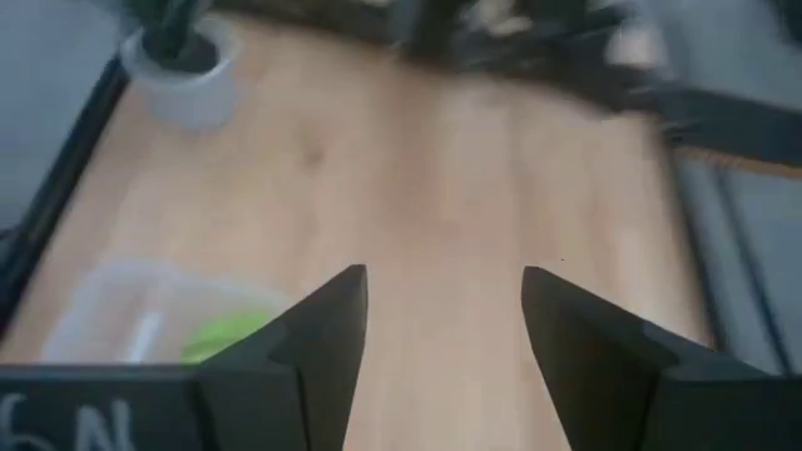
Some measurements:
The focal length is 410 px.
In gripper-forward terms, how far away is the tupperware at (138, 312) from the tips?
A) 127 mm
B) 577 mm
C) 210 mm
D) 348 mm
C)
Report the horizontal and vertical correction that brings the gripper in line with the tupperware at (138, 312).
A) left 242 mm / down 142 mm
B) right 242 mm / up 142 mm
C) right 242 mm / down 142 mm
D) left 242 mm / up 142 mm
A)
